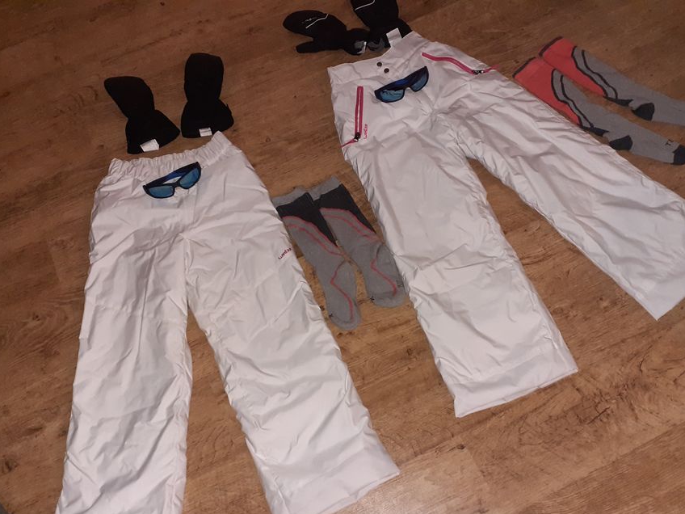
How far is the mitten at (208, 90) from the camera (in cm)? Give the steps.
Edge pixels: (206, 52), (206, 136)
Real size ≈ 19.1 cm
Apparent size = 136 − 52 = 84 px
Focal length ≈ 630 px
Distance = focal length × real size ÷ apparent size = 630 × 19.1 ÷ 84 = 143.2 cm
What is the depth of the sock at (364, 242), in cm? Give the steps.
Edge pixels: (325, 180), (398, 306)
Real size ≈ 29.1 cm
Apparent size = √((398 − 325)² + (306 − 180)²) = 146 px
Distance = focal length × real size ÷ apparent size = 630 × 29.1 ÷ 146 = 125.6 cm
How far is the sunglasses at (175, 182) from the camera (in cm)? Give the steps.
Edge pixels: (145, 193), (201, 167)
Real size ≈ 12.6 cm
Apparent size = √((201 − 145)² + (193 − 167)²) = 62 px
Distance = focal length × real size ÷ apparent size = 630 × 12.6 ÷ 62 = 128.0 cm
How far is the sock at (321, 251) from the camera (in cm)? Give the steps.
Edge pixels: (291, 191), (357, 325)
Real size ≈ 29.9 cm
Apparent size = √((357 − 291)² + (325 − 191)²) = 149 px
Distance = focal length × real size ÷ apparent size = 630 × 29.9 ÷ 149 = 126.4 cm
